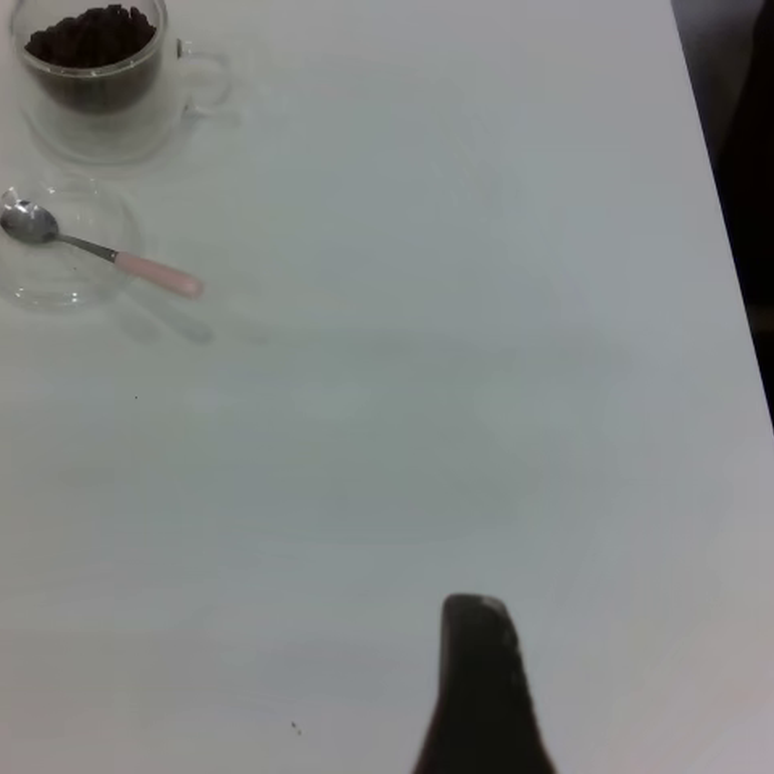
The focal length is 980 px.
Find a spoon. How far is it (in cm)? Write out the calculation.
Position in the image: (24, 221)
Edges: (3, 211), (192, 298)
Apparent span = sqrt((192 - 3)^2 + (298 - 211)^2) = 208 px
Real span: about 12.2 cm
Distance from the camera = focal length * real span / apparent span = 980 * 12.2 / 208 = 57.5 cm
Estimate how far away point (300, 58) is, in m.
0.647
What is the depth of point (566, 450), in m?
0.515
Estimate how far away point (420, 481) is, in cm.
50.4
